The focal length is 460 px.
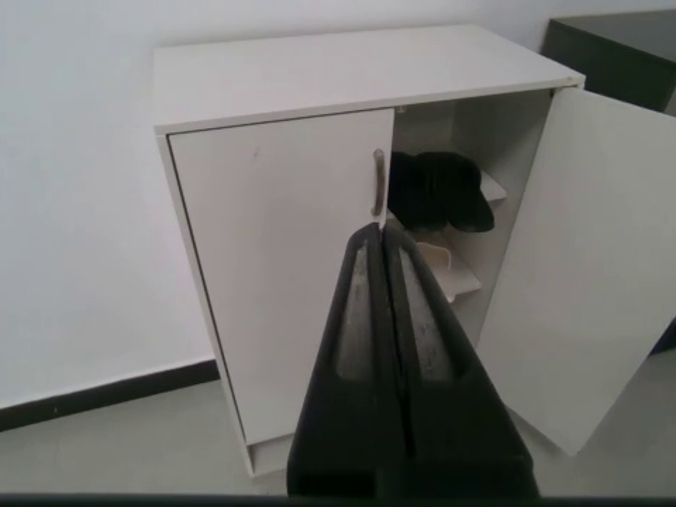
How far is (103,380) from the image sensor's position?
1055 mm

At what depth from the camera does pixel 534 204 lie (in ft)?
2.303

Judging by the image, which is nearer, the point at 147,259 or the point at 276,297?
the point at 276,297

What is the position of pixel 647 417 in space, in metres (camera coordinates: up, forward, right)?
(-0.412, 1.143, 0.776)

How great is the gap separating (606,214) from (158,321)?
863 millimetres

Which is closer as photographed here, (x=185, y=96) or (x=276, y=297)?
(x=185, y=96)

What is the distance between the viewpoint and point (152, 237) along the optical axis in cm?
86.5

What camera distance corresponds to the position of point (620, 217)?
0.606 metres

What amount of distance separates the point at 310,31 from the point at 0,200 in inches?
22.14

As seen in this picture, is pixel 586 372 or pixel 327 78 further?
pixel 586 372

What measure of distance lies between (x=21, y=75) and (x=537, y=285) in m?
0.833

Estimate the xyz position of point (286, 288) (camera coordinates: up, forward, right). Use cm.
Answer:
(-4.7, 64.1, -7.1)

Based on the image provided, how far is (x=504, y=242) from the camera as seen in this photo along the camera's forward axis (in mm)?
811

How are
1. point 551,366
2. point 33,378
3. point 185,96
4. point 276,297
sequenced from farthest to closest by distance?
point 33,378
point 551,366
point 276,297
point 185,96

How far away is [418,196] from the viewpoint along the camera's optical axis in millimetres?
726

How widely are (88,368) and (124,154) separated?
533 millimetres

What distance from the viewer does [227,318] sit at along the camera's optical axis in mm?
636

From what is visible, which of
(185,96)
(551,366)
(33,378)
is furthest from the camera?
(33,378)

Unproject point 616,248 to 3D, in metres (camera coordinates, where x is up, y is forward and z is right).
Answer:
(0.007, 0.628, 0.380)

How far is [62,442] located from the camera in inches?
40.81

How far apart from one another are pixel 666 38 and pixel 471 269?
50.1 cm

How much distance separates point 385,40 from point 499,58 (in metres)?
0.170

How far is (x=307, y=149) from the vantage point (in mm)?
520
